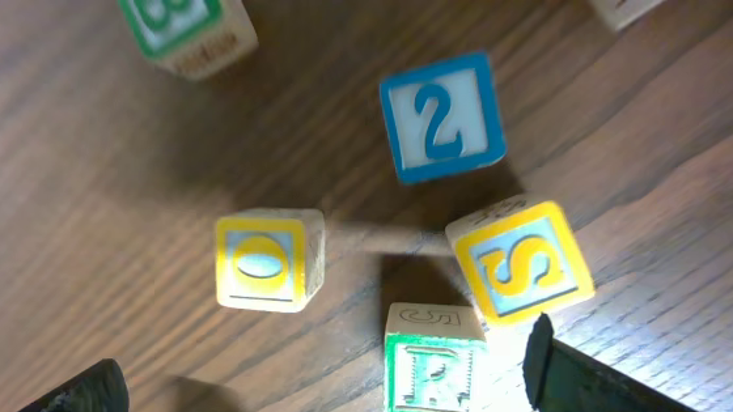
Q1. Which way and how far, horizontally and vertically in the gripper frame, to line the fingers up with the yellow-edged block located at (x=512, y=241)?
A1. 2.1 in right / 0.8 in up.

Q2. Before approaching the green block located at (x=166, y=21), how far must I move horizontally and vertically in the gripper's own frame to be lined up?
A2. 1.9 in left / 3.0 in up.

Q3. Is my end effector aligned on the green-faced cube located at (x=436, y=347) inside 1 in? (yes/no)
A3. No.

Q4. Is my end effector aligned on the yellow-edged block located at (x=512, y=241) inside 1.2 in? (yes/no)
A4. No.

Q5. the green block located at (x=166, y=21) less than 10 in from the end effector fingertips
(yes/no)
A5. Yes.

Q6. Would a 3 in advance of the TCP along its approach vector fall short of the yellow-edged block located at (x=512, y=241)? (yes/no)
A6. No.

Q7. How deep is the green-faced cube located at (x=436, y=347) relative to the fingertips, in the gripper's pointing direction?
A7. Approx. 1.1 in.

